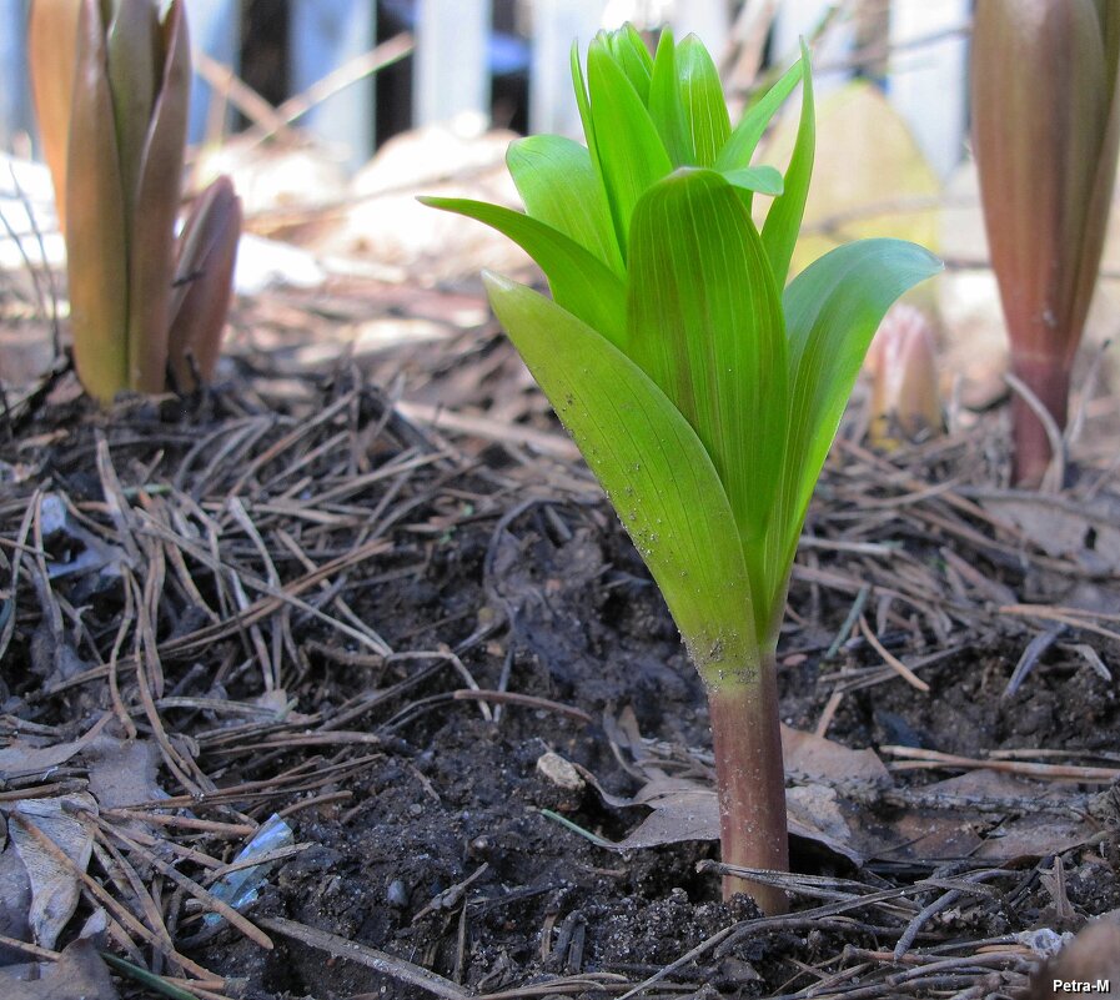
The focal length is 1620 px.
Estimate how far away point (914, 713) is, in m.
0.301
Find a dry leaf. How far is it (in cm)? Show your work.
Location: (44, 863)
Opposite edges: (49, 946), (58, 798)
Apparent size = √((58 − 49)² + (946 − 798)²) = 148 px
Physical size ≈ 2.2 cm
Depth = focal length × physical size / apparent size = 1620 × 2.2 / 148 = 24.1 cm
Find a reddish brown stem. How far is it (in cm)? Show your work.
Location: (751, 783)
Opposite edges: (763, 656), (766, 913)
Apparent size = √((766 − 763)² + (913 − 656)²) = 257 px
Physical size ≈ 3.8 cm
Depth = focal length × physical size / apparent size = 1620 × 3.8 / 257 = 24.0 cm
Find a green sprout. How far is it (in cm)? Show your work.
Location: (693, 368)
Opposite edges: (631, 31), (781, 905)
Apparent size = √((781 − 631)² + (905 − 31)²) = 887 px
Physical size ≈ 12.5 cm
Depth = focal length × physical size / apparent size = 1620 × 12.5 / 887 = 22.8 cm
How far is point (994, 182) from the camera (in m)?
0.349
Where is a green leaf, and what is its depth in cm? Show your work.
Location: (713, 338)
Opposite edges: (676, 174), (769, 597)
Apparent size = √((769 − 676)² + (597 − 174)²) = 433 px
Physical size ≈ 6.0 cm
Depth = focal length × physical size / apparent size = 1620 × 6.0 / 433 = 22.4 cm
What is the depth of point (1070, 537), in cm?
34.5
